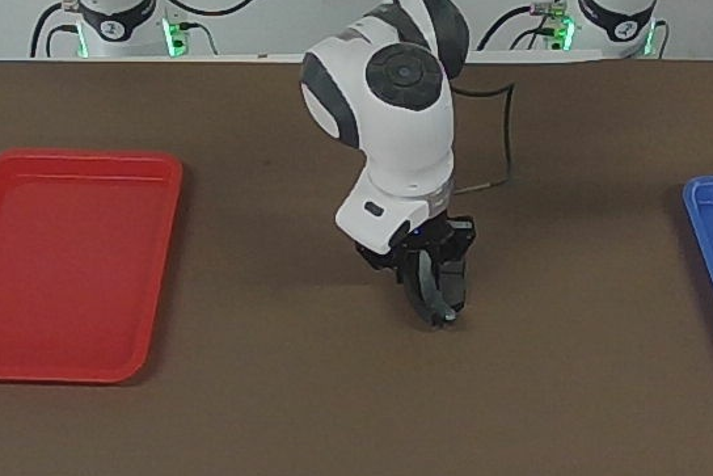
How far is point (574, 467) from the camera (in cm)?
88.4
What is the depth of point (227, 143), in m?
1.146
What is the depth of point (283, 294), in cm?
100.5
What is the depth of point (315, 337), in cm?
96.9
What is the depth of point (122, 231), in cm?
105.1
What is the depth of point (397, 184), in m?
0.777
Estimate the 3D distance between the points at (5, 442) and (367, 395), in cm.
40.3
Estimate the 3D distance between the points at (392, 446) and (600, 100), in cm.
62.0
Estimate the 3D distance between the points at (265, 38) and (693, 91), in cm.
113.0
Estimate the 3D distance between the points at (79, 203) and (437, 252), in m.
0.493
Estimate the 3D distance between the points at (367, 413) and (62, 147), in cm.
58.2
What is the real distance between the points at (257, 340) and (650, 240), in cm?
52.5
